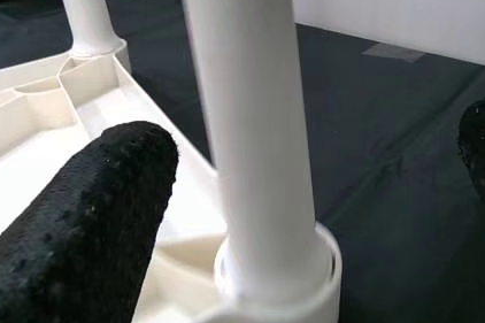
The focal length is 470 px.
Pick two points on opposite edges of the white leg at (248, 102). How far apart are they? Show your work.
Actual span ≈ 3.4 cm
Endpoints: (205, 109), (301, 95)
Span in the image = √((301 − 205)² + (109 − 95)²) = 97 px
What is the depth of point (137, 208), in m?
0.077
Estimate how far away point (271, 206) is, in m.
0.174
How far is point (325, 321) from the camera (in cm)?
19.7
